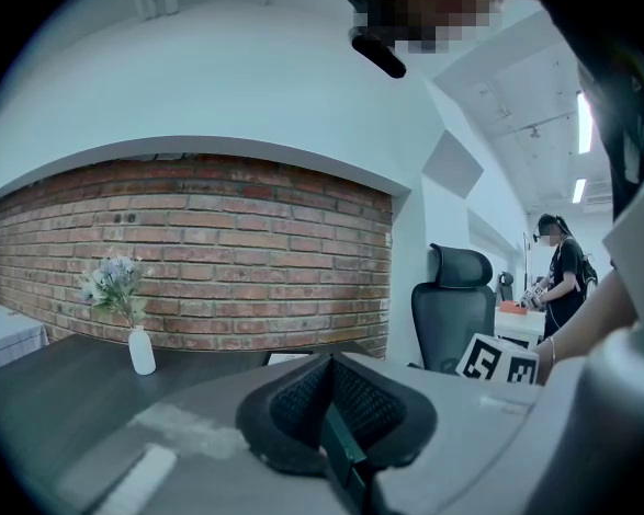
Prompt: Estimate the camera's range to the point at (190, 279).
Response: roughly 444 millimeters

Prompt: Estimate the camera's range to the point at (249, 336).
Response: roughly 497 millimeters

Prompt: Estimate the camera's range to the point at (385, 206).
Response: roughly 745 millimeters

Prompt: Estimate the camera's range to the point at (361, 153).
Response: roughly 551 millimeters

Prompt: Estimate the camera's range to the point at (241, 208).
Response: roughly 521 millimeters

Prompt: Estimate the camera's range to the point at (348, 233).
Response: roughly 660 millimeters

